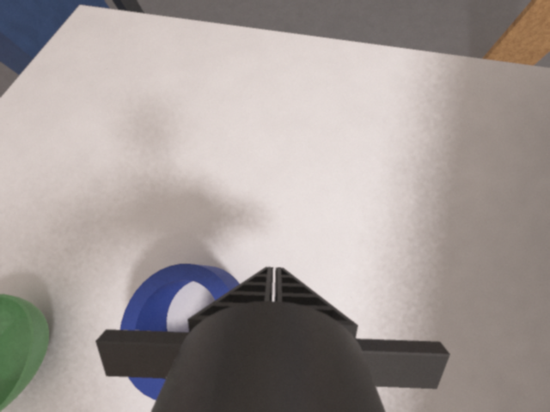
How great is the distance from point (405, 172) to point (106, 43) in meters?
0.539

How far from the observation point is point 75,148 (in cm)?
31.7

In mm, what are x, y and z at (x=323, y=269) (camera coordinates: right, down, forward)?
(52, 68, 231)

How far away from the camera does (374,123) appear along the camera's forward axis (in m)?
0.280

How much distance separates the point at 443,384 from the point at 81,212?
0.442 m

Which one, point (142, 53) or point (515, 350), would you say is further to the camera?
point (142, 53)

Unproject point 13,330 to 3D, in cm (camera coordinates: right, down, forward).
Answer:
(-29.3, 13.9, 24.0)

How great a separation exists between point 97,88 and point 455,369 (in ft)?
1.934

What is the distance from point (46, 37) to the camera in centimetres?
95.4

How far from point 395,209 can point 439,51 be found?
1.709 meters

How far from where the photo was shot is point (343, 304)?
0.219m

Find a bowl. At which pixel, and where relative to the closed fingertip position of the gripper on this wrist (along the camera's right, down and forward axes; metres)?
(20, 345), offset (-0.277, 0.108, 0.104)

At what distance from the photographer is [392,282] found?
0.723 ft

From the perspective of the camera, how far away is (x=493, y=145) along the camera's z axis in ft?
0.836

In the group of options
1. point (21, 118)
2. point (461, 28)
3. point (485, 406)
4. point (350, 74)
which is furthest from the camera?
point (461, 28)

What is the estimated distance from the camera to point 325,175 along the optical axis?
0.264 meters

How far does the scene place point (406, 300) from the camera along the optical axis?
21.4 cm

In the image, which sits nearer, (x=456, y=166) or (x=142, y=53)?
(x=456, y=166)
